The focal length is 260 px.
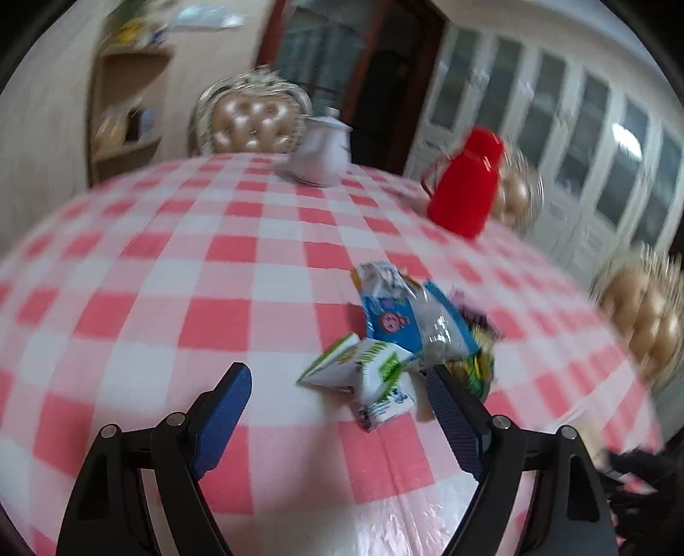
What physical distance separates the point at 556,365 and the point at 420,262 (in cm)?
23.9

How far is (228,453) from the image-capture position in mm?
120

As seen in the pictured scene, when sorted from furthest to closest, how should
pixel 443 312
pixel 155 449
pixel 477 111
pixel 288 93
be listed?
1. pixel 477 111
2. pixel 288 93
3. pixel 443 312
4. pixel 155 449

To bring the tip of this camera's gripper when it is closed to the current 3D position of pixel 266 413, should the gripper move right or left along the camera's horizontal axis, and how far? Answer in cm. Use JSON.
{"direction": "left", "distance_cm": 4.3}

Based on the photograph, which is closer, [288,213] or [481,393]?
[481,393]

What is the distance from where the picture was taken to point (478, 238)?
0.516 meters

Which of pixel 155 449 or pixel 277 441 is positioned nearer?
pixel 155 449

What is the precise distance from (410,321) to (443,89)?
2.273 m

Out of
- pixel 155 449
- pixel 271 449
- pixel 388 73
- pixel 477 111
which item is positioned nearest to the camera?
pixel 155 449

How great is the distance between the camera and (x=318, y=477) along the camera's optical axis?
0.121 meters

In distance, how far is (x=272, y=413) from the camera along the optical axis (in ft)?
0.483

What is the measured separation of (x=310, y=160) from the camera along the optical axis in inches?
17.53

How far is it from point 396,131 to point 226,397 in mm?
2406

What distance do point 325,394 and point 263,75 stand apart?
1.311 meters

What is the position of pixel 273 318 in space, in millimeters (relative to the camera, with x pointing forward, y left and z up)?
(209, 51, -19)

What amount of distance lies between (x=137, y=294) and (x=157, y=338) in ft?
0.198

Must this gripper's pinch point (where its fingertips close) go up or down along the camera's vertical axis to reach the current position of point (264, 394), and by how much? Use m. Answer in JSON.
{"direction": "down", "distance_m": 0.029}

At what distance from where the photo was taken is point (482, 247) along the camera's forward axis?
0.481 meters

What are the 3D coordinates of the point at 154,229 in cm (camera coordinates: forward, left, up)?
(26.9, 22.9, 8.2)

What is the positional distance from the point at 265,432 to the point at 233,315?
99 millimetres

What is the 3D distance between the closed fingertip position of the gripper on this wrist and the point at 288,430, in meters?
0.055

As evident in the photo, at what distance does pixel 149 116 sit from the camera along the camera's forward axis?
59.1 cm

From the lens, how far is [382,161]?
2.139 meters

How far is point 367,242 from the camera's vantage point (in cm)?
35.5

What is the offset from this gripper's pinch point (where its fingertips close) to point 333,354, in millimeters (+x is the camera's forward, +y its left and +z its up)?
(42, 1, -5)

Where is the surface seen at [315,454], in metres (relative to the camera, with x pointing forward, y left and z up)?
(0.132, 0.012, -0.092)

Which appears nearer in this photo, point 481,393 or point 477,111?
point 481,393
